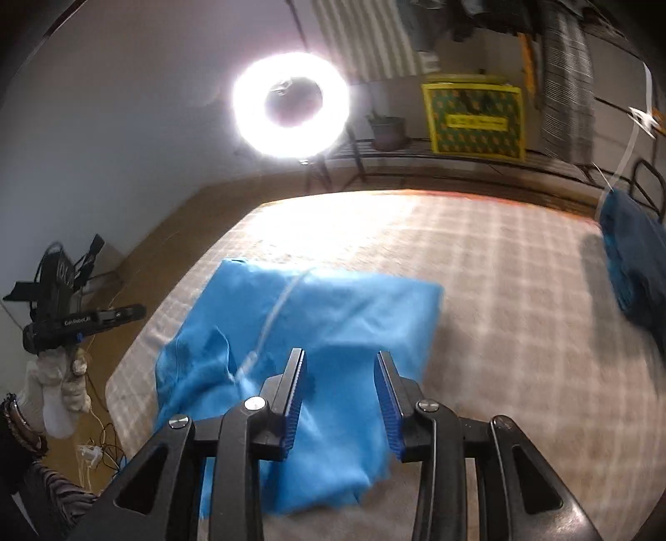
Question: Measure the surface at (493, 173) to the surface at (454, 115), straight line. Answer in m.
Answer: ~0.470 m

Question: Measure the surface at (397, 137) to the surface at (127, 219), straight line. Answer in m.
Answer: ~2.470 m

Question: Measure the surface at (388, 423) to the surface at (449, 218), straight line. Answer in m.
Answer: ~0.358 m

